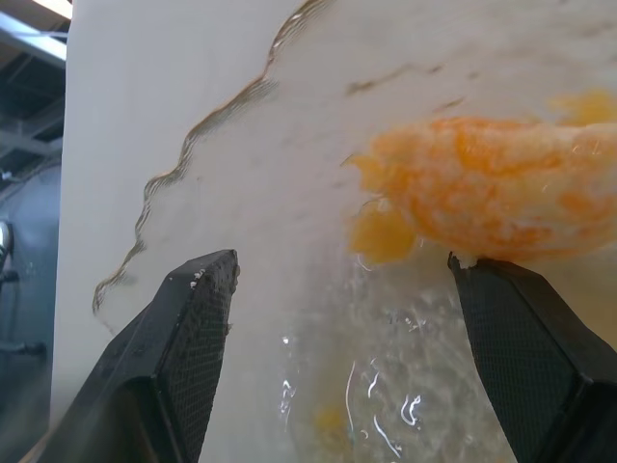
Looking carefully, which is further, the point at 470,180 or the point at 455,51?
the point at 455,51

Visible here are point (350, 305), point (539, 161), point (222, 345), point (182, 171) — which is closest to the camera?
point (539, 161)

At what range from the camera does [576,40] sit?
97 millimetres

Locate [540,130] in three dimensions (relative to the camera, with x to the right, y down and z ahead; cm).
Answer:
(4.3, -1.9, 6.9)

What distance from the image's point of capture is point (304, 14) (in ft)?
0.466

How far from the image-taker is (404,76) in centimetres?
12.1

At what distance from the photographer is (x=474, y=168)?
7.2 centimetres

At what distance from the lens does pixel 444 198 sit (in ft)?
0.250

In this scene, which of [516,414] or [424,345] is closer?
[516,414]

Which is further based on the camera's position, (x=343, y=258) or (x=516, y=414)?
(x=343, y=258)

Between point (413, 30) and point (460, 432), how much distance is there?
0.393ft

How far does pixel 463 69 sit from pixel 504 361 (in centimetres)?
8.3

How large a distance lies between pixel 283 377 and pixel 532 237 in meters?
0.092

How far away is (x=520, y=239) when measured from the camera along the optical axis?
0.073 m

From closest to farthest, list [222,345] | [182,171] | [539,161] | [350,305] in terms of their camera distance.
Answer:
[539,161], [222,345], [350,305], [182,171]

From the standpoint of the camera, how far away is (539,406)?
0.064 metres

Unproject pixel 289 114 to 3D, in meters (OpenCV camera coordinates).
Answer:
(-0.006, -0.045, 0.143)

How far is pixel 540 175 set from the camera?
0.220 ft

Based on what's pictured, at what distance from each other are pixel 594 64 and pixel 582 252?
53 mm

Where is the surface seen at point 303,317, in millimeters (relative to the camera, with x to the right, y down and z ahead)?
(-1, 29, 132)

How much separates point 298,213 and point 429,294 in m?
0.054

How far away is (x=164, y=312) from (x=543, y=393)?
0.067m

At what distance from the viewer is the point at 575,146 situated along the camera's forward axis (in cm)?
6.5
